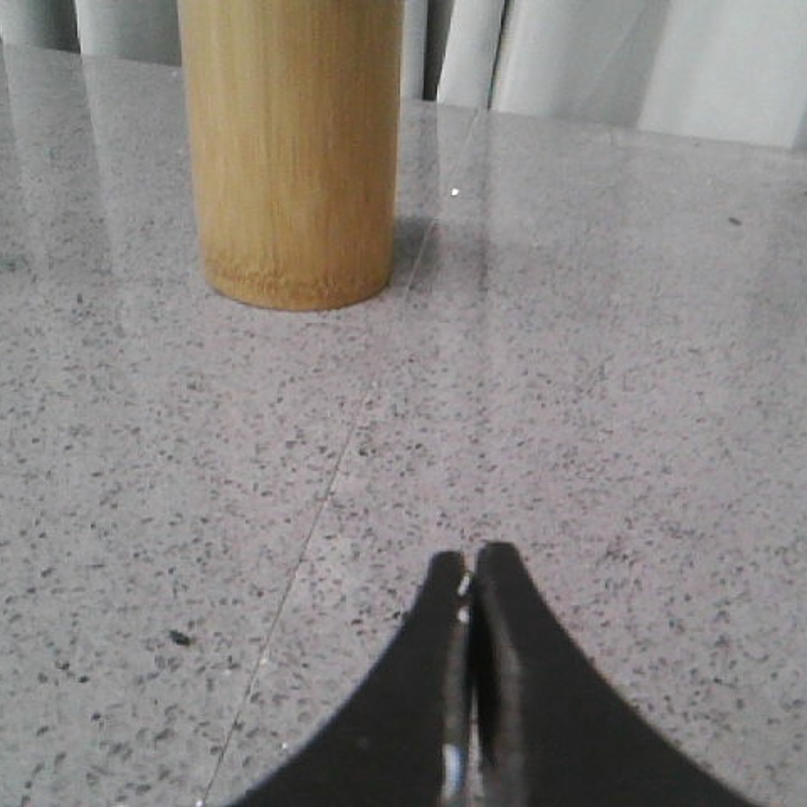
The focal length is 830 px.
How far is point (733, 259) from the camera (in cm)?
42.6
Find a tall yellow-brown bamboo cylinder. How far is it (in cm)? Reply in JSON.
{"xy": [291, 150], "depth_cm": 29.1}
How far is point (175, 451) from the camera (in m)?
0.24
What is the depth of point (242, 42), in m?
0.27
